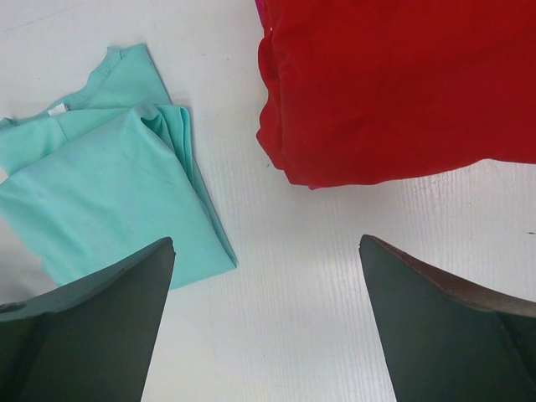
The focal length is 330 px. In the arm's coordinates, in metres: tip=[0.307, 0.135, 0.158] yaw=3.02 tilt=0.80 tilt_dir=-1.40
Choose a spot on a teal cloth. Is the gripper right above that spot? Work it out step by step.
Teal cloth: at (105, 182)
Where the gripper would land: (314, 205)
Error right in the image ~ -0.193 m
Error up in the image ~ 0.019 m
Image right, in the arm's axes = (cos(yaw), sin(yaw)) = (cos(3.02), sin(3.02)) = (-0.993, 0.121)
Image up, in the arm's axes = (-sin(yaw), cos(yaw)) = (-0.121, -0.993)
Move = error right * image right + error up * image up = -0.193 * (-0.993, 0.121) + 0.019 * (-0.121, -0.993) = (0.189, -0.042) m
New position = tip + move = (0.307, 0.135) + (0.189, -0.042) = (0.496, 0.093) m
Length of the move = sqrt(0.189**2 + (-0.042)**2) = 0.194 m
Lined up (within 0.02 m)? 0.194 >= 0.02, so no
